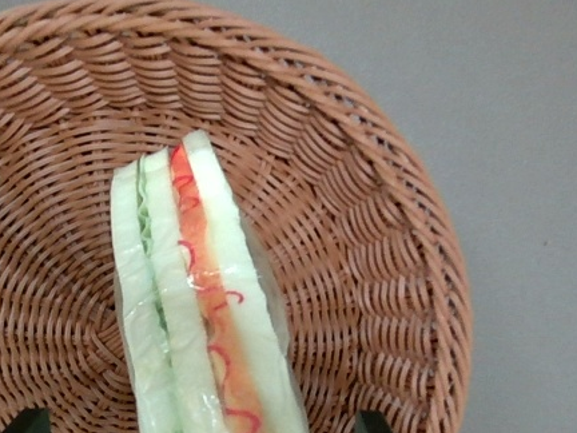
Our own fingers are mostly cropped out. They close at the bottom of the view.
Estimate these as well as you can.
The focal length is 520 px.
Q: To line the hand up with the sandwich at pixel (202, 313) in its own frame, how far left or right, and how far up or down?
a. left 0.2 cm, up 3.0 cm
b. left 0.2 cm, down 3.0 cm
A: a
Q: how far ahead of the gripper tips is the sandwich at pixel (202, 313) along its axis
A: 1.4 cm
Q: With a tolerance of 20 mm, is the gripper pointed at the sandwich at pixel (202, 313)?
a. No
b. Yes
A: a
